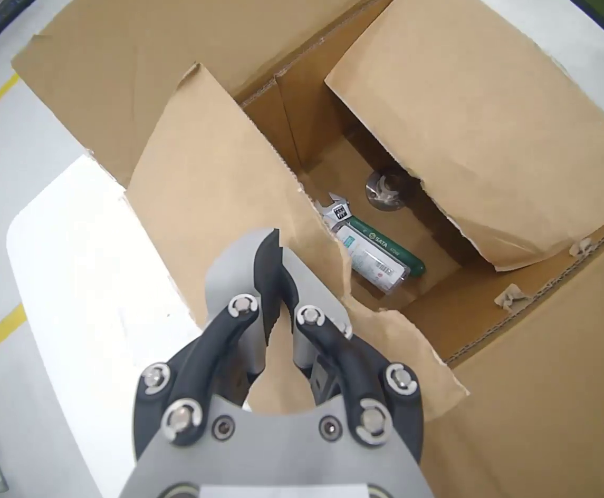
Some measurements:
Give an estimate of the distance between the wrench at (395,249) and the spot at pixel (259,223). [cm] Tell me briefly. That's roughly 20.2 cm.
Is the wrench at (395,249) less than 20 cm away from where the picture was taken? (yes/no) No
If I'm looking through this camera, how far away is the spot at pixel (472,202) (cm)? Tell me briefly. The camera is 19.5 cm from the spot at pixel (472,202).
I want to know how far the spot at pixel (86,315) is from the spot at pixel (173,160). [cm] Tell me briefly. They're about 34.4 cm apart.
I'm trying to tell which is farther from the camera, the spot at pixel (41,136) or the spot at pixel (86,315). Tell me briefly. My answer is the spot at pixel (41,136).
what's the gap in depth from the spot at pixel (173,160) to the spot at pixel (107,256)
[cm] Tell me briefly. Roughly 18.5 cm.
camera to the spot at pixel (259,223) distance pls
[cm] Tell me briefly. It's roughly 16.0 cm from the lens.
